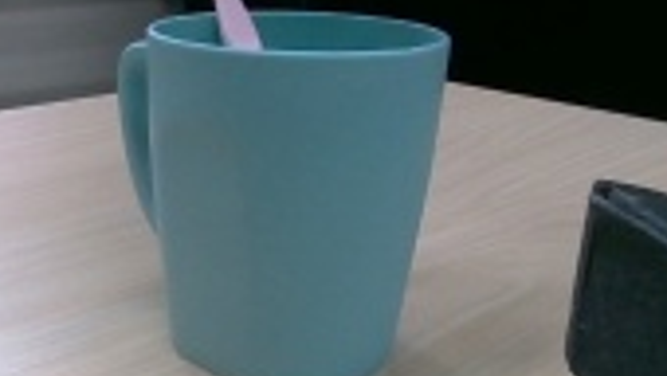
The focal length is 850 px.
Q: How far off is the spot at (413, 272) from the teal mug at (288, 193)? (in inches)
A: 5 inches
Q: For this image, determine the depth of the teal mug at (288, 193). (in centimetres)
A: 22 centimetres
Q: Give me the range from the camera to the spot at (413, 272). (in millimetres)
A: 345 millimetres
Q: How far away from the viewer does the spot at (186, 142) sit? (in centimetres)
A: 23 centimetres
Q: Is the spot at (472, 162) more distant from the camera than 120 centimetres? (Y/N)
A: N
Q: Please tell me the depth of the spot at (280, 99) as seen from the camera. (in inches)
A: 8 inches
